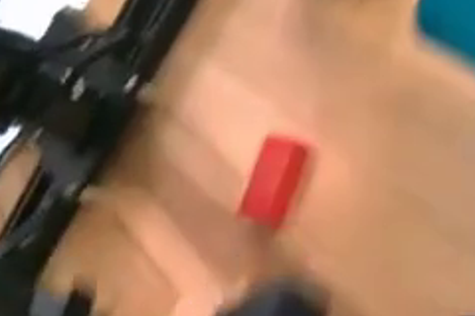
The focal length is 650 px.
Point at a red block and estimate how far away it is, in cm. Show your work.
Position in the image: (282, 157)
Edge pixels: (259, 223), (290, 139)
Span in pixels = √((290 − 259)² + (223 − 139)²) = 90 px
Actual span ≈ 5.8 cm
Distance = focal length × actual span ÷ span in pixels = 650 × 5.8 ÷ 90 = 41.9 cm
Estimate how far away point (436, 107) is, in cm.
36.6
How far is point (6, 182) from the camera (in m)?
0.692
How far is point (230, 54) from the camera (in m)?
0.500
